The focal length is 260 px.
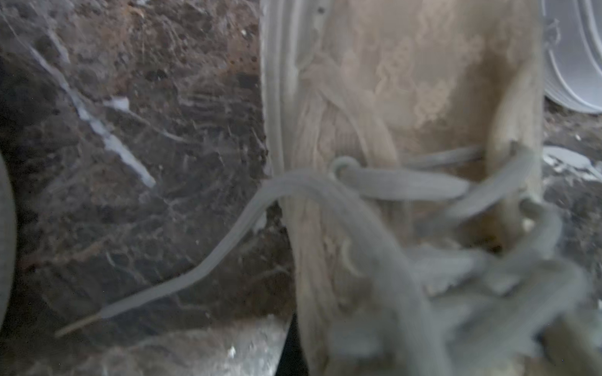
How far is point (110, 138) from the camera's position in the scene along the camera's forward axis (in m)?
0.131

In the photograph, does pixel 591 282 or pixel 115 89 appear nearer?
pixel 115 89

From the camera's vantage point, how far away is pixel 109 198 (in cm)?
13.0

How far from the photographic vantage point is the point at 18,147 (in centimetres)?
12.6

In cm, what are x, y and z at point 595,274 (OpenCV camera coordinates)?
(19.0, 5.2, 15.9)

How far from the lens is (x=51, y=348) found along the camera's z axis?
124mm

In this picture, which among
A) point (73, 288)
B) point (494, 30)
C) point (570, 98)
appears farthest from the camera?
point (570, 98)

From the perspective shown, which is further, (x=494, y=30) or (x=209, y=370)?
(x=209, y=370)

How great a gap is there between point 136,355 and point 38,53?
0.143m

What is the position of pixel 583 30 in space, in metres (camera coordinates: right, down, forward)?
(0.158, -0.082, 0.128)

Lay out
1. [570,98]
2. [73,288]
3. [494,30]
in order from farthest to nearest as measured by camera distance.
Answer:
[570,98] → [73,288] → [494,30]

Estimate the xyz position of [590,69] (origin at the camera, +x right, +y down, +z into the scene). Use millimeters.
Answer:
(164, -62, 131)

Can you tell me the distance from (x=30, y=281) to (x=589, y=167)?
323 millimetres

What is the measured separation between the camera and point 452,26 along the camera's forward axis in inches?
2.77

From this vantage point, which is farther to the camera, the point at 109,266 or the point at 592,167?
the point at 592,167

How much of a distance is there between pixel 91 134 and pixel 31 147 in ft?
0.083

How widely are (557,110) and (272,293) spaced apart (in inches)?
8.55

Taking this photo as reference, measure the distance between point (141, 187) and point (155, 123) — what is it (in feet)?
0.101

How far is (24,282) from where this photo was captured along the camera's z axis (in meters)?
0.124

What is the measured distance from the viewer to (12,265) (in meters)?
0.121

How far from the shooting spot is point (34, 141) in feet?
0.417

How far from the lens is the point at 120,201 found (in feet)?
0.427

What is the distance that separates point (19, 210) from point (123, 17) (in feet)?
0.327
